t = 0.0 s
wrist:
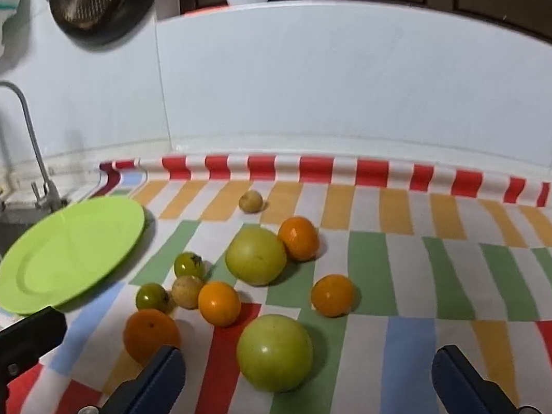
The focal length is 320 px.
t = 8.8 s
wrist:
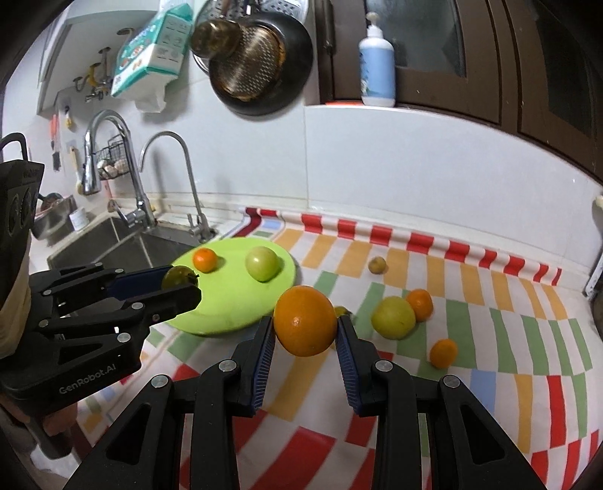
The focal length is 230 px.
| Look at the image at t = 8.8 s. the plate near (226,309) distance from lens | 0.292 metres |
